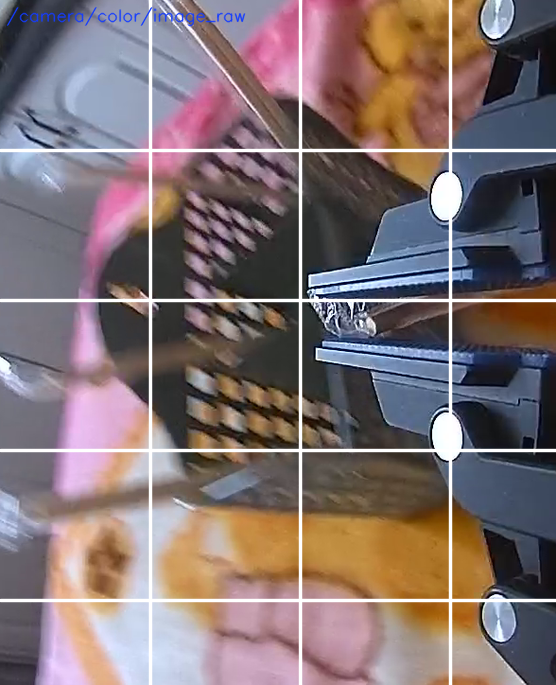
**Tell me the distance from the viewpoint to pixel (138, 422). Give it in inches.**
19.6 inches

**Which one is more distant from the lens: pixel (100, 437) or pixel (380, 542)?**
Pixel (100, 437)

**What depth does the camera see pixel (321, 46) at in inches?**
16.7 inches

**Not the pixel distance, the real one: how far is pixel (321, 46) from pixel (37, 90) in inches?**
31.8 inches

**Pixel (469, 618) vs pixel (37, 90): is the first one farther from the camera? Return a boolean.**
False

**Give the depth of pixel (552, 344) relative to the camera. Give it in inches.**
9.5 inches

